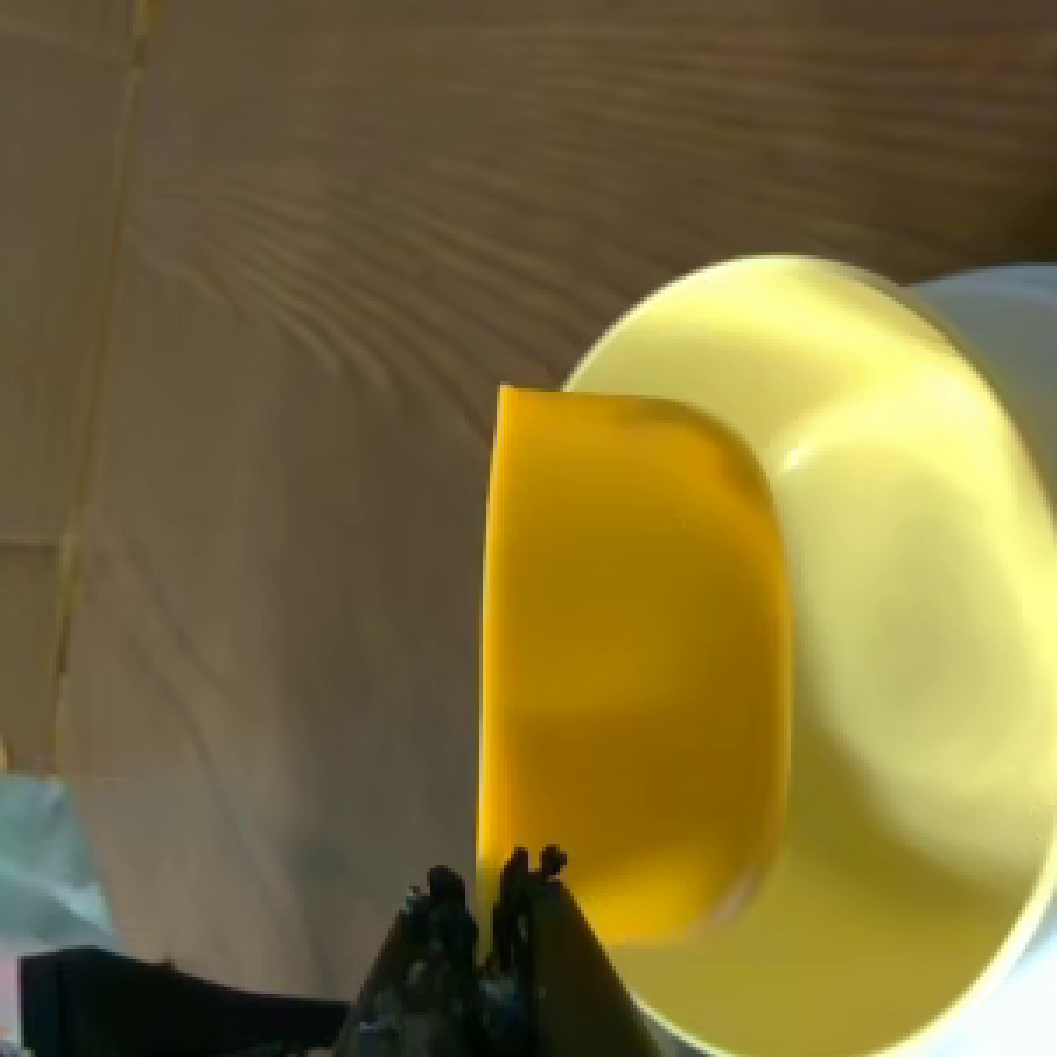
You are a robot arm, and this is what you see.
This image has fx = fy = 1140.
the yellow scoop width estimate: 30 millimeters
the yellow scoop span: 54 millimeters
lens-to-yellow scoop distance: 111 millimeters
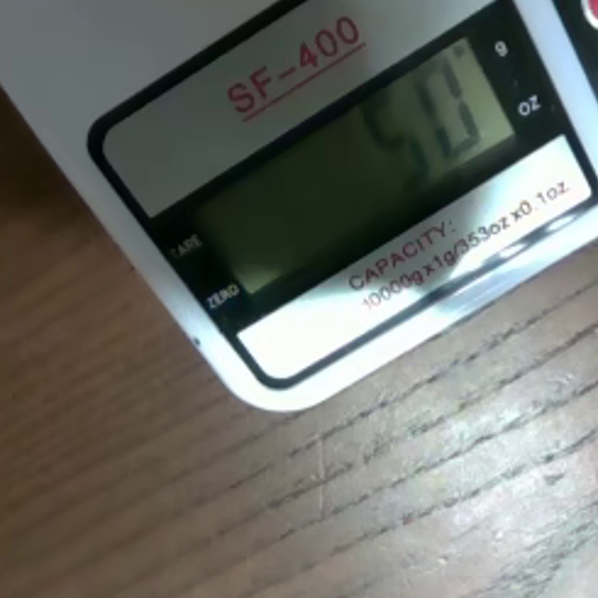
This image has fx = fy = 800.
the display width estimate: 18 millimeters
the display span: 51 millimeters
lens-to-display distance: 130 millimeters
